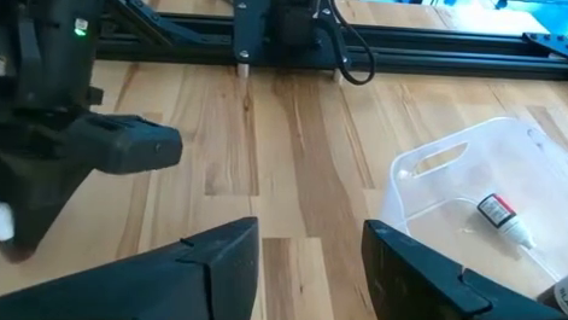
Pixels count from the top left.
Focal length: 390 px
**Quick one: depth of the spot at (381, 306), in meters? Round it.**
around 0.09m

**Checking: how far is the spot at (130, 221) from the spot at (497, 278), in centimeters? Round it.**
around 27cm

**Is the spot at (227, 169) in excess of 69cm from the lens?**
no

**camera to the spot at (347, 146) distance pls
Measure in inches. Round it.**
around 14in

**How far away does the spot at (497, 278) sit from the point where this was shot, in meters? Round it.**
around 0.29m

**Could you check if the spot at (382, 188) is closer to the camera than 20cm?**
no

